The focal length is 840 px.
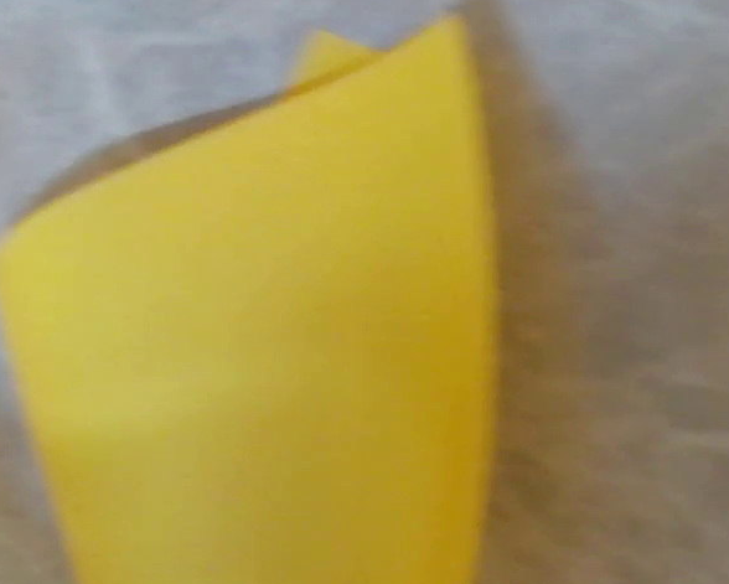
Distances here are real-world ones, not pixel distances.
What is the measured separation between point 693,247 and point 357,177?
0.045 meters

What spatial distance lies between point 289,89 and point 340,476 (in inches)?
2.20

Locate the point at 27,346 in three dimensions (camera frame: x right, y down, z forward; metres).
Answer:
(-0.061, 0.008, 0.143)

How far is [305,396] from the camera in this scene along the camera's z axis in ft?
0.379

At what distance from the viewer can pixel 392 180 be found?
0.110 metres

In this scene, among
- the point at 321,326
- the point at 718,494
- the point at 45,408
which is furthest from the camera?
the point at 45,408

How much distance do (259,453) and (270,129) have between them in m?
0.047

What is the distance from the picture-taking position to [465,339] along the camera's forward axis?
10.7 centimetres

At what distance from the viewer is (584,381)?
0.327 feet

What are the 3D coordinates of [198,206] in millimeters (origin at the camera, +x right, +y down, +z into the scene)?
(-24, -13, 124)

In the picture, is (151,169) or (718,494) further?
(151,169)

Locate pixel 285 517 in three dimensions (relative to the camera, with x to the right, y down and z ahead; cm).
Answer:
(-1.1, 3.2, 11.7)

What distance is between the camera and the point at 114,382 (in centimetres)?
13.2

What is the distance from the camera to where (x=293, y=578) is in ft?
0.381

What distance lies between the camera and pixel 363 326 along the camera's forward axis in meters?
0.112

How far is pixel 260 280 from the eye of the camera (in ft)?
0.389

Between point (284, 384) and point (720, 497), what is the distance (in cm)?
6.1

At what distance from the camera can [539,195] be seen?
0.102m

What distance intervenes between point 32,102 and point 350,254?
0.073 m

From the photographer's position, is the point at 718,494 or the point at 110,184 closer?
the point at 718,494

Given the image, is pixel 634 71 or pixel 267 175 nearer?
pixel 634 71

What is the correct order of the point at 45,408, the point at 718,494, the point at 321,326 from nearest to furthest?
1. the point at 718,494
2. the point at 321,326
3. the point at 45,408

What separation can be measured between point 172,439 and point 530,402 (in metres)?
0.056
